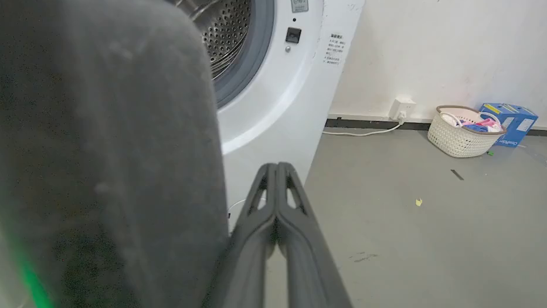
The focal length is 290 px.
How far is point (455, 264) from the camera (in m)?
0.77
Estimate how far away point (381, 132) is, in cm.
131.6
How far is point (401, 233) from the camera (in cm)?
82.9
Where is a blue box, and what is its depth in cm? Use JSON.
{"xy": [516, 117], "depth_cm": 131.6}
